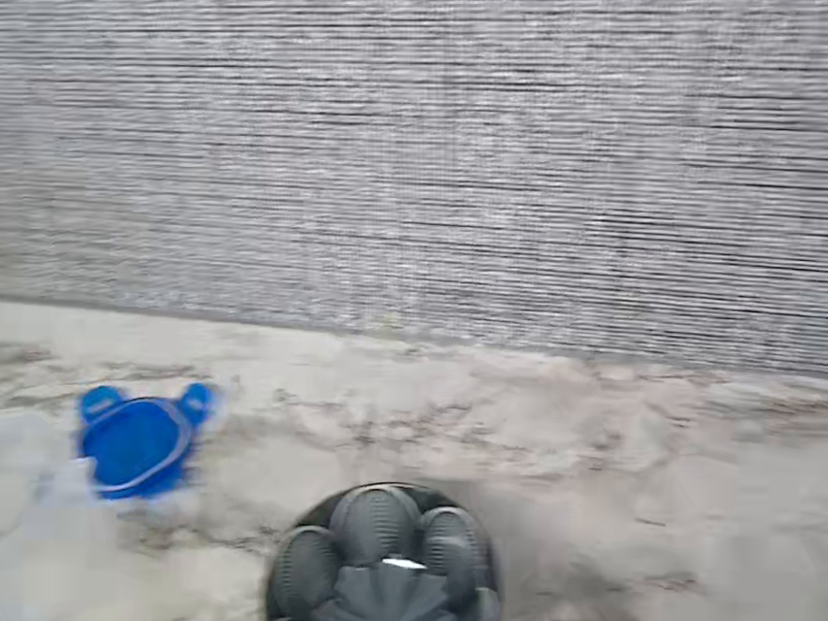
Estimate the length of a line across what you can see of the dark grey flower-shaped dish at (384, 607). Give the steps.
Actual span: about 11.4 cm
Edge pixels: (265, 612), (496, 584)
Span in the image = sqrt((496 - 265)^2 + (612 - 584)^2) = 233 px
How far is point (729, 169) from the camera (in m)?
0.393
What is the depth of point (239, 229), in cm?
51.8
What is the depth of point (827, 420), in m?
0.456
